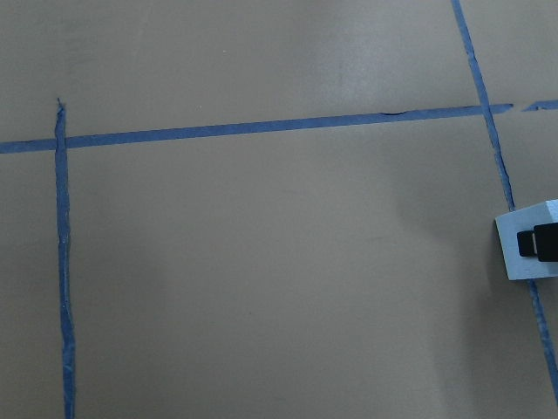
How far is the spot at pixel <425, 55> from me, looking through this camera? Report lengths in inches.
Approx. 16.3 in.
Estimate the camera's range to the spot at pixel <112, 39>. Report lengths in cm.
Approx. 37.1 cm.
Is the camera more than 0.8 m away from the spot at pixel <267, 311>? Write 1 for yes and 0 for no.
0
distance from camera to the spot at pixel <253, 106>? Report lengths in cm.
Approx. 37.6 cm.
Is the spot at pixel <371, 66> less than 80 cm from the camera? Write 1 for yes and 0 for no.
1
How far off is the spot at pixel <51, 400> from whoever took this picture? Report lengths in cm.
Approx. 30.2 cm.
